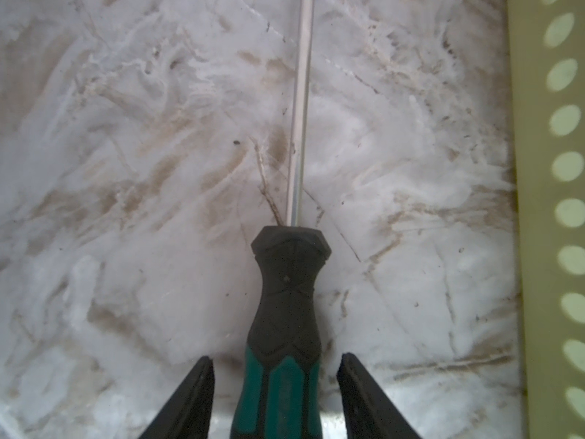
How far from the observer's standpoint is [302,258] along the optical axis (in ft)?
0.28

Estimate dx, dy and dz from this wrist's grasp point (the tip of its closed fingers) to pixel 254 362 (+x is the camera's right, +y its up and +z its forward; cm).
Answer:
(-0.7, 0.8, -1.5)

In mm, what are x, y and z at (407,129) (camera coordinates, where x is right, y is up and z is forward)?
(49, 36, 109)

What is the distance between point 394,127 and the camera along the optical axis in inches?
4.29

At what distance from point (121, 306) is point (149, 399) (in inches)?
1.53

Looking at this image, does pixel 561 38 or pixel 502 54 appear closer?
pixel 561 38

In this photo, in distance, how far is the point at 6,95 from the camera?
0.10 m

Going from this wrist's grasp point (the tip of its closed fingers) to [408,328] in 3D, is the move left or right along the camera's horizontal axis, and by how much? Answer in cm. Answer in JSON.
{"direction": "right", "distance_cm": 5.4}

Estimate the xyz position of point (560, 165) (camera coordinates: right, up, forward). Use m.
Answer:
(0.091, 0.017, 0.090)

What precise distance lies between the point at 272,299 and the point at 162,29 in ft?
0.39

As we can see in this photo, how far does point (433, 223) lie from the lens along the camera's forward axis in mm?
107

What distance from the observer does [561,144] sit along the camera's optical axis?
89 mm

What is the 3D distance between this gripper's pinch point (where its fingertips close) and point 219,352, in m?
0.03

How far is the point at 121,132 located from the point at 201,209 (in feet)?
0.16

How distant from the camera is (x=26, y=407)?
0.10 meters

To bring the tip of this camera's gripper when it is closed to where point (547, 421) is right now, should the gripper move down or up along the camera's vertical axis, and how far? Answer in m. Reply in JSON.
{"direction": "down", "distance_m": 0.018}

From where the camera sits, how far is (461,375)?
0.346ft

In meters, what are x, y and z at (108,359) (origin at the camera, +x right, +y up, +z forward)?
(-0.079, -0.056, 0.100)

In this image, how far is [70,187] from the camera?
0.10 meters

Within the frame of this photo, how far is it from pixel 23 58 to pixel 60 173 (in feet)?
0.17

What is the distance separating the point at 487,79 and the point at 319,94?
0.07m

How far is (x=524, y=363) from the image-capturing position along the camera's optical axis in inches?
4.19

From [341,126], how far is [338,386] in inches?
4.07
